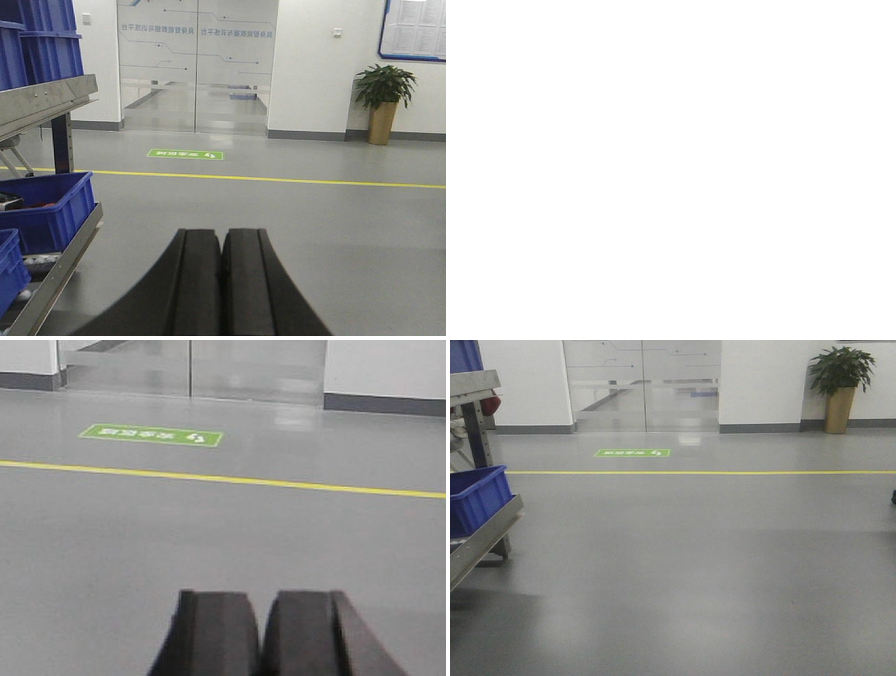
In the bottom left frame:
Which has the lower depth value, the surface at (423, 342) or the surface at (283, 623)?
The surface at (283, 623)

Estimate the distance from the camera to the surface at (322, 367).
About 4.09 m

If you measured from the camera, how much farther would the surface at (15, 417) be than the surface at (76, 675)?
About 2.14 m

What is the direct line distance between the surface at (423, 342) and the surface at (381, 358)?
About 0.28 m

